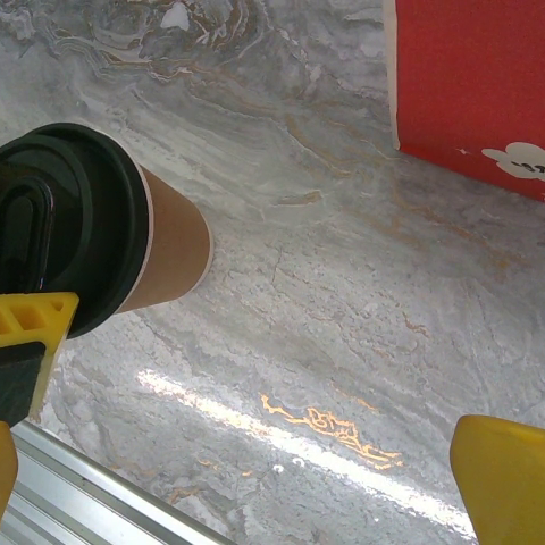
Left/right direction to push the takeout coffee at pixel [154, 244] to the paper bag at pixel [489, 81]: right.
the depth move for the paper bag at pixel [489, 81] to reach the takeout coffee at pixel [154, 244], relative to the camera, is farther
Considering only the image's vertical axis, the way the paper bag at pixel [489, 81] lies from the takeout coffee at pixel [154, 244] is up.
